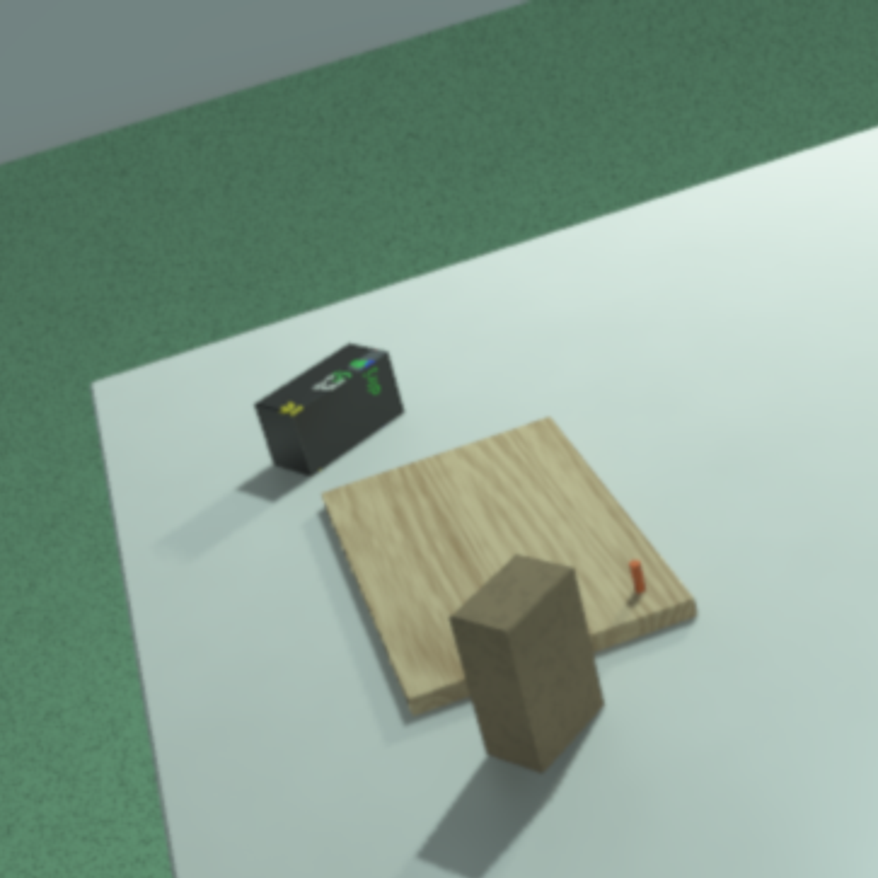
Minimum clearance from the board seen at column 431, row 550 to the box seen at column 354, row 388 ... 3 cm
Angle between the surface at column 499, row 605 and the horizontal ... 0 deg
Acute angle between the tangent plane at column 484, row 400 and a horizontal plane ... 0 deg
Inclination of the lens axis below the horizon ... 28 deg
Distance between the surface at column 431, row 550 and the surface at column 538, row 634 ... 15 cm
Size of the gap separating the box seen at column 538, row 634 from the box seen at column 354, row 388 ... 22 cm
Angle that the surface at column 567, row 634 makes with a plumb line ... 0 deg
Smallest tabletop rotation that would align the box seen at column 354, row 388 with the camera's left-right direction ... 47 deg
